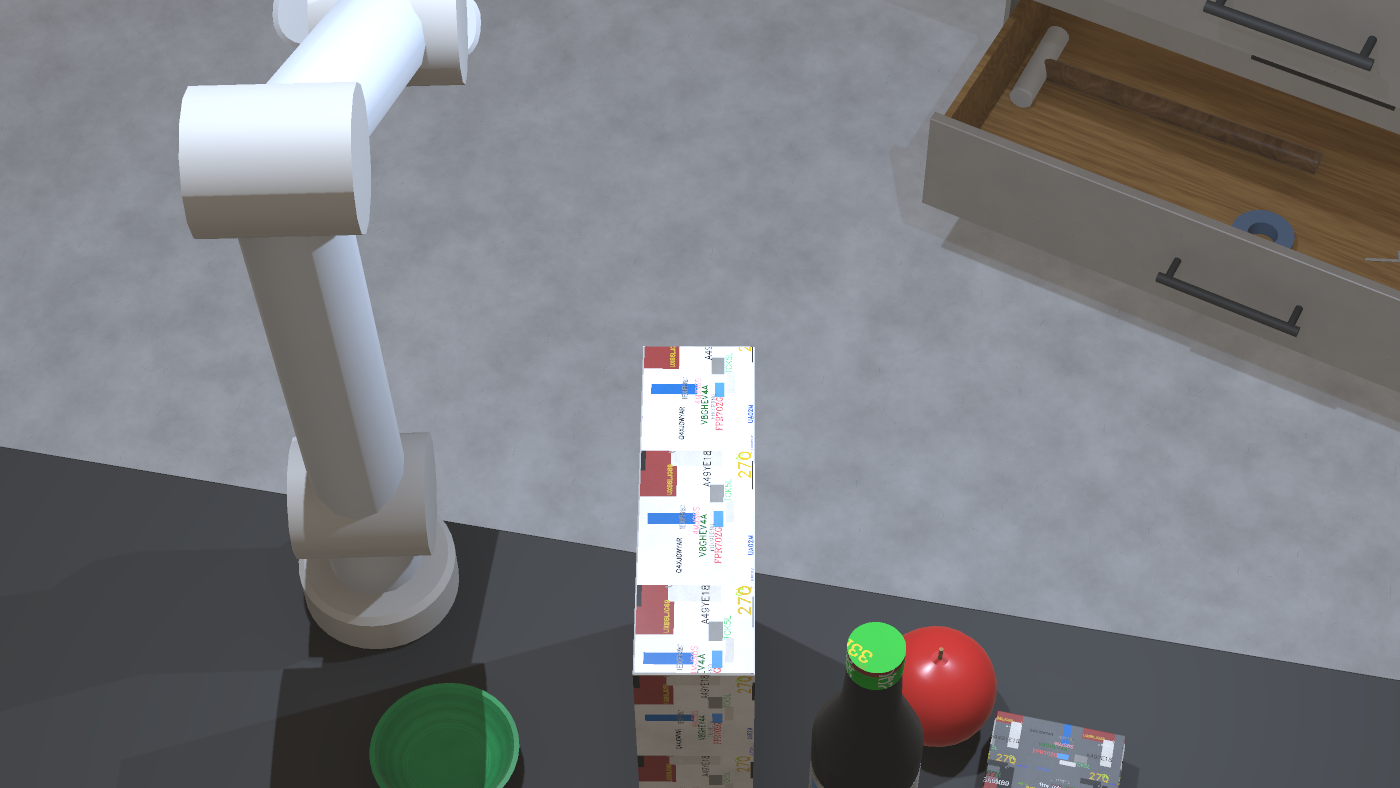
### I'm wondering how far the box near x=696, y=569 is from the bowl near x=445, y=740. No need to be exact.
1 foot

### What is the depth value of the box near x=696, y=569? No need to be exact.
4 feet

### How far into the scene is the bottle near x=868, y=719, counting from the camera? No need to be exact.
4 feet

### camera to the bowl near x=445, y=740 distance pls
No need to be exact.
5 feet

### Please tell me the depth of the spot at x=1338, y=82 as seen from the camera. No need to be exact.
7 feet

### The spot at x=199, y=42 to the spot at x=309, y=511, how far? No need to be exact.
6 feet

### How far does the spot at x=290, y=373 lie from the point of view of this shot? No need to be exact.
4 feet

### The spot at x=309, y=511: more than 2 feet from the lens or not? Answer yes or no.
yes

